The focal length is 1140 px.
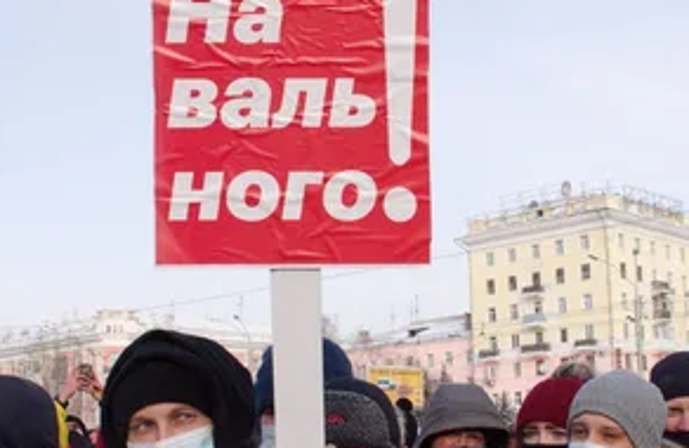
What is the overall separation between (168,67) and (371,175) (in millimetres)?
557

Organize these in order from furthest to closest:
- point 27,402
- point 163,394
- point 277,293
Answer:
point 27,402, point 163,394, point 277,293

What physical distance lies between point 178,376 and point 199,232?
70 centimetres

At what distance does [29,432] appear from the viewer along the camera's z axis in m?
4.58

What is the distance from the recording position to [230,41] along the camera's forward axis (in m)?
2.81

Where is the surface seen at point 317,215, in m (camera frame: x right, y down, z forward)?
(-0.07, -0.02, 2.77)

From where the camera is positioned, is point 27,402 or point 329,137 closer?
point 329,137

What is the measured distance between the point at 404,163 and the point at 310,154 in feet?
0.76

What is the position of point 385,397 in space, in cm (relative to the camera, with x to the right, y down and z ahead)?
(15, 61, 400)

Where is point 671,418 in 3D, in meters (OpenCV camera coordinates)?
(1.57, 0.94, 5.38)

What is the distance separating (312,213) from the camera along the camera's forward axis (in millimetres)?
2772

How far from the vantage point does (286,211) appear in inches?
109

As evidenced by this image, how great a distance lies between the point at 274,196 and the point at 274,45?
1.24 ft

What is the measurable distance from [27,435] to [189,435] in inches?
61.3

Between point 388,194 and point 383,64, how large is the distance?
1.07 ft

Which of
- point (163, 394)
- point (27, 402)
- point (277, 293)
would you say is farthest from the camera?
point (27, 402)

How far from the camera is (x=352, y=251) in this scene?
275 centimetres

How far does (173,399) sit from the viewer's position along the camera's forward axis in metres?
3.29

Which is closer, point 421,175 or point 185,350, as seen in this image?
point 421,175

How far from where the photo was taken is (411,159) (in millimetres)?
2778

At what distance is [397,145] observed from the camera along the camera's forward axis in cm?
279

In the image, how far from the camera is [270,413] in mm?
4602

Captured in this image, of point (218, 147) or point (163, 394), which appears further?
point (163, 394)
